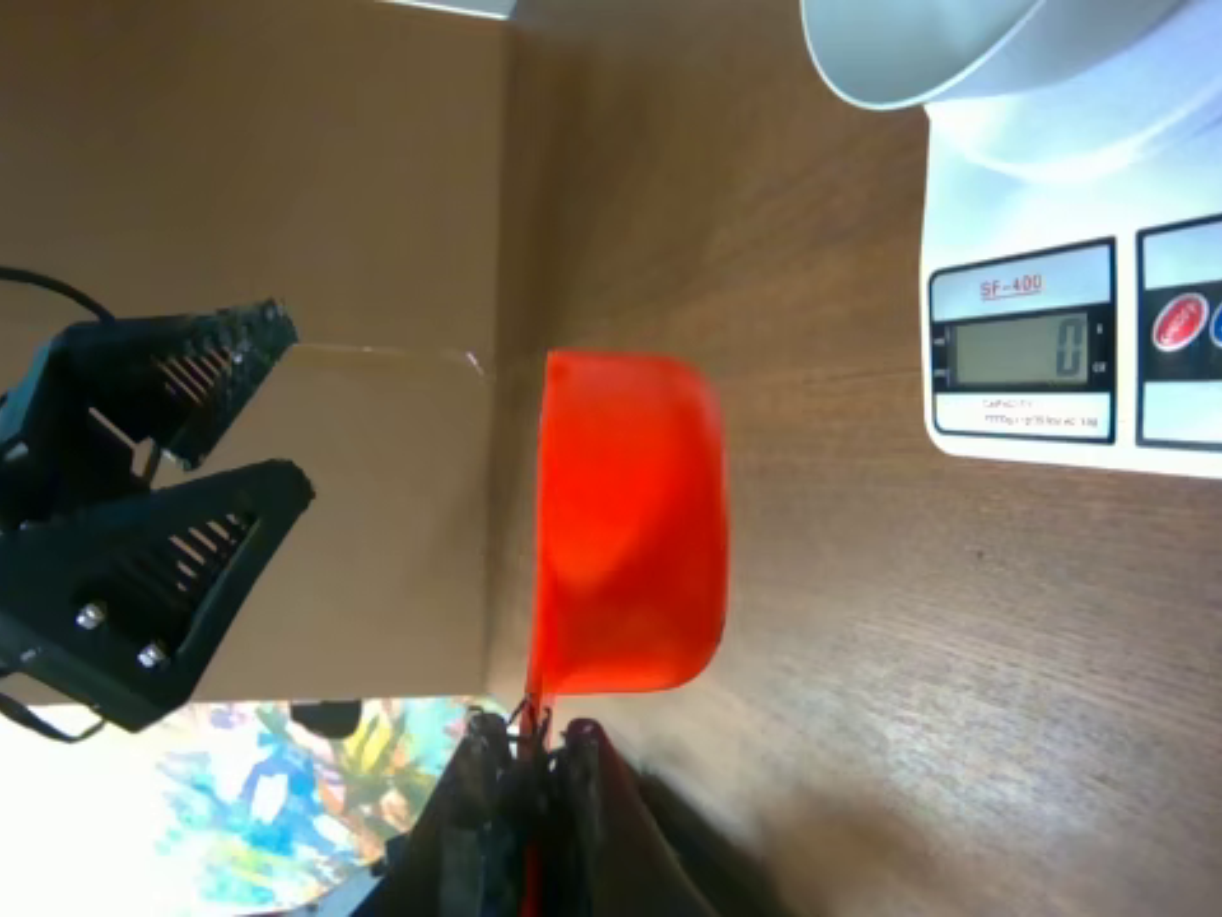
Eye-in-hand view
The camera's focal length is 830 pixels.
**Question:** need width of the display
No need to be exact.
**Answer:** approximately 19 mm

